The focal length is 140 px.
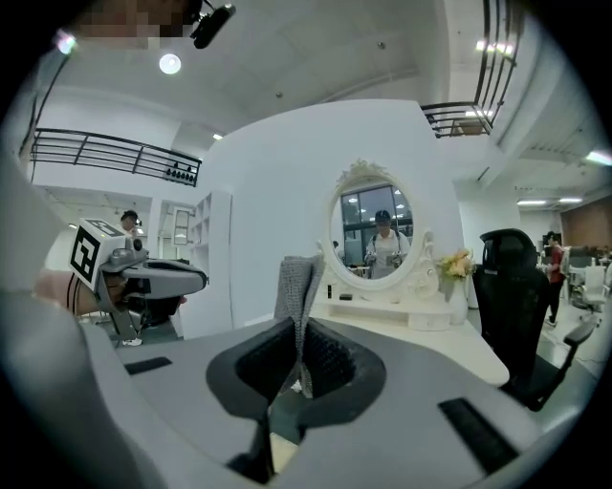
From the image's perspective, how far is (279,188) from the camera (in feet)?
3.741

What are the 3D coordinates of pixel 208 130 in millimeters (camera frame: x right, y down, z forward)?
(-2956, -3594, 3256)

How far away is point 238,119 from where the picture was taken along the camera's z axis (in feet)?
11.088

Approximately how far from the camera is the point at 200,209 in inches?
73.86

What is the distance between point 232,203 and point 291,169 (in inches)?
36.72

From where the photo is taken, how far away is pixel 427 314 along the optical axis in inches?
16.84

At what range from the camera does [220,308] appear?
1436mm

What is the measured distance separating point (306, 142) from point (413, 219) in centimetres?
97.2

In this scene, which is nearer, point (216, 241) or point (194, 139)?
point (216, 241)

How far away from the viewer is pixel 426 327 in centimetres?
42.1

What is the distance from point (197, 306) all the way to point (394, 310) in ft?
5.572

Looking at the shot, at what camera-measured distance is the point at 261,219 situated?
1248 mm

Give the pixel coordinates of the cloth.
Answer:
[296, 282]

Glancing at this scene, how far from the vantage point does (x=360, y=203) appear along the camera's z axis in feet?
2.555

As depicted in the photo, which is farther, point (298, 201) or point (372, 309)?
point (298, 201)

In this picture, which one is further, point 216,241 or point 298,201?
point 216,241

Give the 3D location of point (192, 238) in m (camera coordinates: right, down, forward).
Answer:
(-1.827, -0.131, 2.015)

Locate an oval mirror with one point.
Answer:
(375, 233)

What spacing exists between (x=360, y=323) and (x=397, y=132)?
106.6 cm
